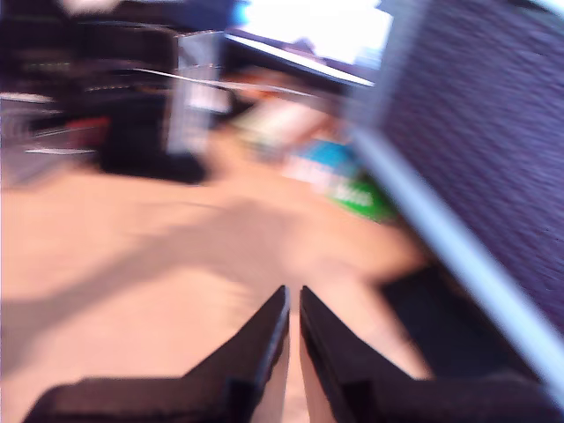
Find the real distance, not the image one, between the spot at (x=458, y=357) and the spot at (x=470, y=55).
A: 60.5 centimetres B: 34.8 centimetres C: 20.0 centimetres
Answer:
B
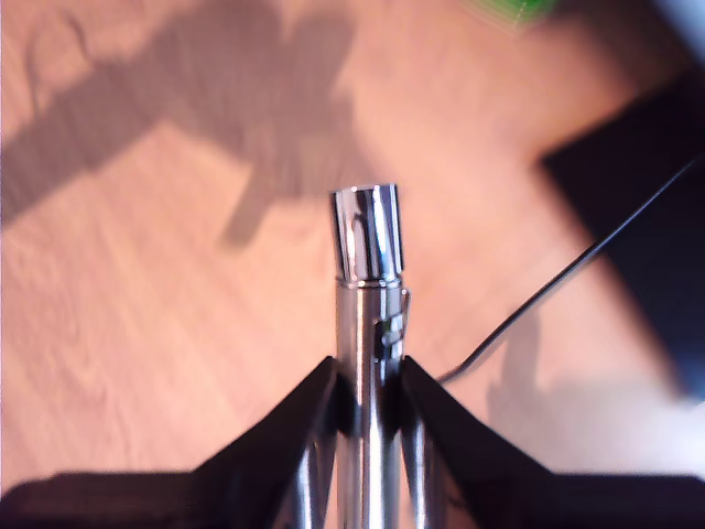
Find the real distance, not the image one, between the spot at (x=110, y=34) and the spot at (x=209, y=159).
A: 14.2 centimetres B: 21.5 centimetres
Answer:
A
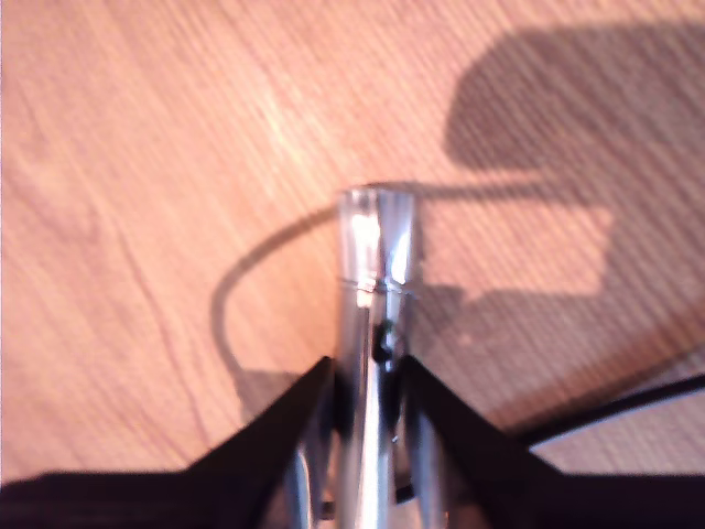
Find the real distance, not the image one, between the spot at (x=320, y=211) and the spot at (x=499, y=476).
A: 7.6 centimetres B: 3.5 centimetres C: 2.4 centimetres D: 5.2 centimetres
Answer:
A
